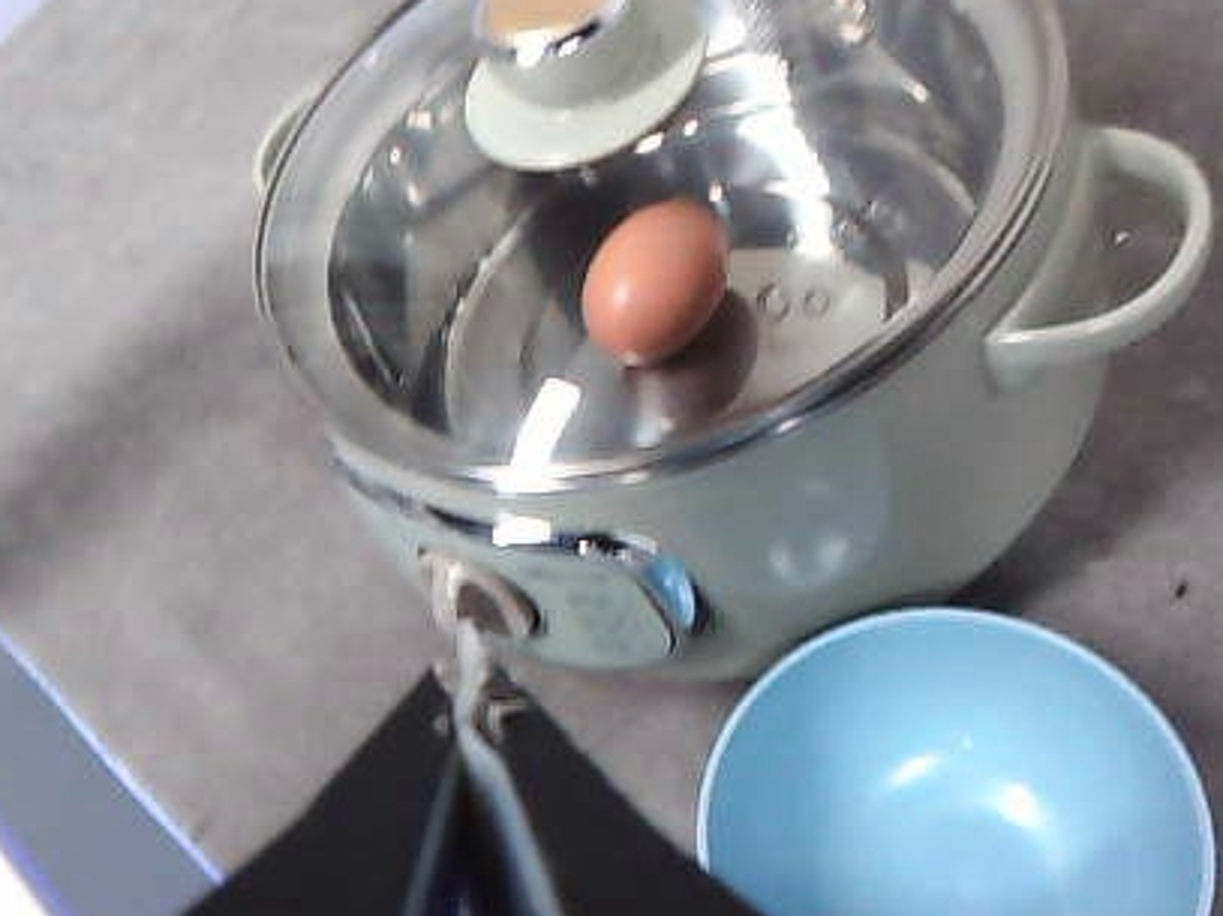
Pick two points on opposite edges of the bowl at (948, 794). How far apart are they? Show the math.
Real size: about 12.1 cm
Opposite edges: (706, 776), (1204, 801)
Size in pixels = sqrt((1204 - 706)^2 + (801 - 776)^2) = 499 px
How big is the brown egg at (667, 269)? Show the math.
Real size: about 5.5 cm
Opposite edges: (594, 342), (716, 221)
Size in pixels = sqrt((716 - 594)^2 + (342 - 221)^2) = 172 px
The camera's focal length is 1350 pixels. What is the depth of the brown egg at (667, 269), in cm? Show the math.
Distance from the camera = focal length * real size / size in pixels = 1350 * 5.5 / 172 = 43.2 cm
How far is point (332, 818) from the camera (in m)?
0.097
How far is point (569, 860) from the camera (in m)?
0.091
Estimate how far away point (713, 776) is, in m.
0.372
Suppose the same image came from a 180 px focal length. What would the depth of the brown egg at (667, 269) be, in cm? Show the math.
Distance from the camera = focal length * real size / size in pixels = 180 * 5.5 / 172 = 5.8 cm
